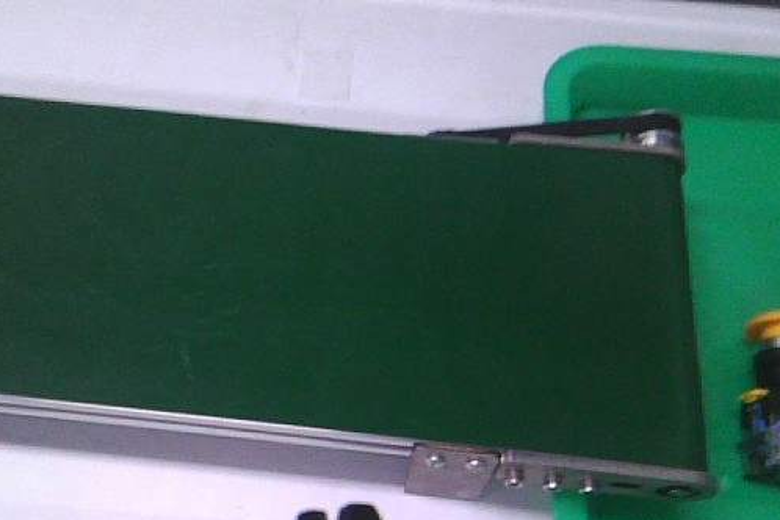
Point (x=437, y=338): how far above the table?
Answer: 7 cm
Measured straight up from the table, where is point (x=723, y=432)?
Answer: 0 cm
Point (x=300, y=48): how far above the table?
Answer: 0 cm
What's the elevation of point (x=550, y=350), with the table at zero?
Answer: 7 cm
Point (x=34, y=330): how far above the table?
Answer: 7 cm
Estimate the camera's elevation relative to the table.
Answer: 35 cm
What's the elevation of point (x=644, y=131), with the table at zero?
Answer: 7 cm
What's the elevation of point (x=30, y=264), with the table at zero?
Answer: 7 cm
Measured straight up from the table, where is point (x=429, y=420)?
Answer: 7 cm
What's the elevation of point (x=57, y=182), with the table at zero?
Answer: 7 cm
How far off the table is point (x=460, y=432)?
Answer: 7 cm
